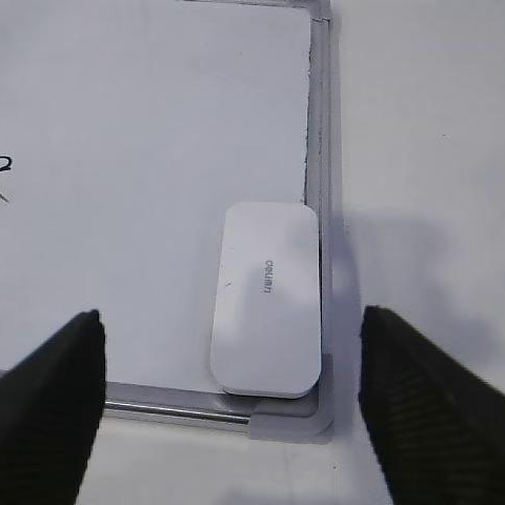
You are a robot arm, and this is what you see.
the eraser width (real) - 6 centimeters.
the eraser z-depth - 30 centimeters.
